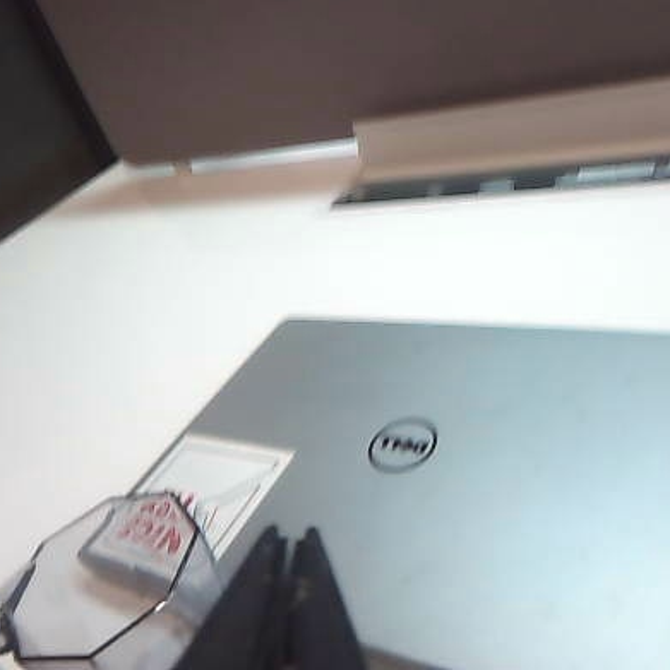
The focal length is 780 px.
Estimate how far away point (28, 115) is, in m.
2.976
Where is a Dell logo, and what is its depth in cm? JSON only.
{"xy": [403, 444], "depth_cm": 43.8}
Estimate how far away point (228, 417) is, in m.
0.514
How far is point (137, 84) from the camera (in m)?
1.022
